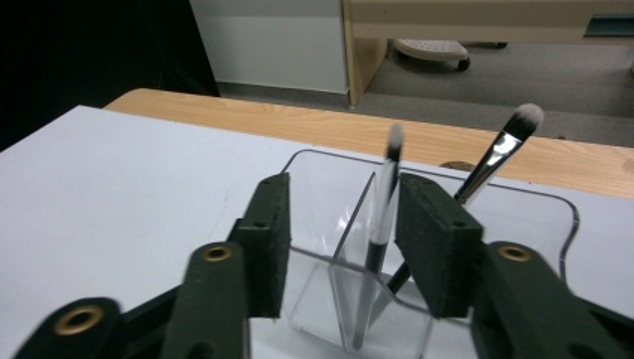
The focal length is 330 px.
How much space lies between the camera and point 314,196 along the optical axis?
19.0 centimetres

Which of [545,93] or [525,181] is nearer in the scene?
[525,181]

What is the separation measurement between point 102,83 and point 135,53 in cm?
18.1

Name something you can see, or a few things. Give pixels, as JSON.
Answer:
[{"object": "clear acrylic divided holder", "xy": [524, 198]}, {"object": "slim black-handled makeup brush", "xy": [382, 225]}]

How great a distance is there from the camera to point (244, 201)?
30.1 centimetres

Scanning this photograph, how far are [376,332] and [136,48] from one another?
1545mm

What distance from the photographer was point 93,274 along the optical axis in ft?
0.86

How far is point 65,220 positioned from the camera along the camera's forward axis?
1.031 feet

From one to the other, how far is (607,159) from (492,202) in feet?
0.80

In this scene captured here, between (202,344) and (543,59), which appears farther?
(543,59)

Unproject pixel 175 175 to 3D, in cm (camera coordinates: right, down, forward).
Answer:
(-14.8, -0.4, 34.2)

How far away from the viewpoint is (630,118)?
121.7 centimetres

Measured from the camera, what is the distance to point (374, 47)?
63.98 inches

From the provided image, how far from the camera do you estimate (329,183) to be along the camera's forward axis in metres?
0.18

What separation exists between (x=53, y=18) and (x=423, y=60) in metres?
1.64

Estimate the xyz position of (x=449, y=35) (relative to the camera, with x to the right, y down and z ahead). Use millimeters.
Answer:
(493, -535, 1197)

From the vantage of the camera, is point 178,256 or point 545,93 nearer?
point 178,256

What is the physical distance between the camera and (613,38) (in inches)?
39.01
